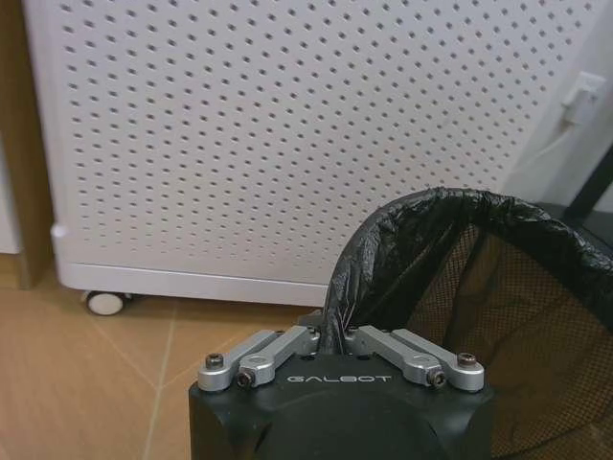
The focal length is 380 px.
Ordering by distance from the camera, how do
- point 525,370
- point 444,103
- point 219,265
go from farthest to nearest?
point 219,265
point 444,103
point 525,370

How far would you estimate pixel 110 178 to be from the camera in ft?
1.362

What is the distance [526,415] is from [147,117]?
417 millimetres

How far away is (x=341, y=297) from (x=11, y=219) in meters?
0.457

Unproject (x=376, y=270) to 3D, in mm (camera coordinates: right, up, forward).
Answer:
(42, -21, 230)

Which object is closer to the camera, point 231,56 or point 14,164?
point 231,56

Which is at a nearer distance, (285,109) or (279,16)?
(279,16)

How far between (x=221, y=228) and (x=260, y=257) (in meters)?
0.067

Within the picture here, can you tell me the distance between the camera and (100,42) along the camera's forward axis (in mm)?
339

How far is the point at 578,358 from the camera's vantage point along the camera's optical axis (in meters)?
0.242

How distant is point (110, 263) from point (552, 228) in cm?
47.0

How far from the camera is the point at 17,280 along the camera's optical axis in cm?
52.4

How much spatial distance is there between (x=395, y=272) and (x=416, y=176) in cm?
25.6

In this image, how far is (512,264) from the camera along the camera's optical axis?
0.262 metres

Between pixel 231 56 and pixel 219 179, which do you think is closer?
pixel 231 56

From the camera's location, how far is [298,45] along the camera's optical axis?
36.4 cm

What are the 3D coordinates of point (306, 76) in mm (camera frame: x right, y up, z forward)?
(-3, 162, 382)

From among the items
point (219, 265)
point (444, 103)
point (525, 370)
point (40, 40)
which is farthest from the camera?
point (219, 265)

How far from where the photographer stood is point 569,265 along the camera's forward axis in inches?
9.70

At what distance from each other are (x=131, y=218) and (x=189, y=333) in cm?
19.1

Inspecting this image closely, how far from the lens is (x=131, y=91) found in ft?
1.210

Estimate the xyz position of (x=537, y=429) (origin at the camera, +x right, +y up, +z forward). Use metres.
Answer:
(0.152, -0.128, 0.248)

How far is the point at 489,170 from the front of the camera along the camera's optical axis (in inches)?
18.86
